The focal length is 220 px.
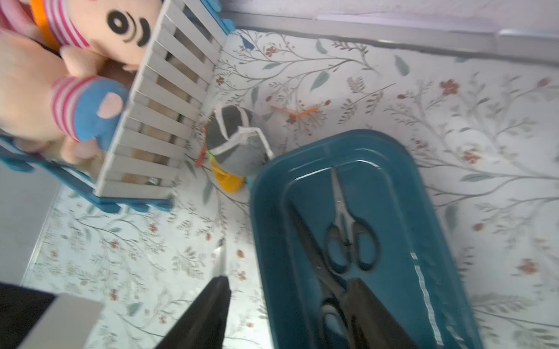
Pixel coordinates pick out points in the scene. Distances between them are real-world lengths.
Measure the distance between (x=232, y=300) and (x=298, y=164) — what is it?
20.1cm

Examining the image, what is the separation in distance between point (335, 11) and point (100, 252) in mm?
553

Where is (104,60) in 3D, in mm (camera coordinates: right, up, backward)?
(-241, 147, -297)

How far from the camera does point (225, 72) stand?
0.369m

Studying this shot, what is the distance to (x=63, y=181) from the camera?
0.311 m

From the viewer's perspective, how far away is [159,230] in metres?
0.365

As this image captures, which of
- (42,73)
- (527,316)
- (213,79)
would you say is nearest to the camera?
(527,316)

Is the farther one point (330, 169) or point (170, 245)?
point (170, 245)

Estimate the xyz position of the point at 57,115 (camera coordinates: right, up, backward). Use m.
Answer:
(-0.283, 0.070, -0.278)

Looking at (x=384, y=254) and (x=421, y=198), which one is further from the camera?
(x=384, y=254)

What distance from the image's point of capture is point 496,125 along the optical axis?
0.220 meters

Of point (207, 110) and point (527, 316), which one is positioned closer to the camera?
point (527, 316)

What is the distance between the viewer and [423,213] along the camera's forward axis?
8.04 inches

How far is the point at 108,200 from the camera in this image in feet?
0.918

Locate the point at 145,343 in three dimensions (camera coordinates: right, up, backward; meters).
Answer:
(-0.209, -0.245, -0.345)

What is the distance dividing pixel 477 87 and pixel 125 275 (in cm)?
56.6

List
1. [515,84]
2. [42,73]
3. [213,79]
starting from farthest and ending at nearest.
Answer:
[213,79]
[42,73]
[515,84]

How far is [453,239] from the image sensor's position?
220mm

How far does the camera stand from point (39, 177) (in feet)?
1.560

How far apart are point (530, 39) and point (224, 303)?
0.385m

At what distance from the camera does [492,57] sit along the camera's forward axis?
9.18 inches

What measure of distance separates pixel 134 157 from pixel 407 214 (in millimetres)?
354

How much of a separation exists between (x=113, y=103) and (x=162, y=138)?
0.237 feet
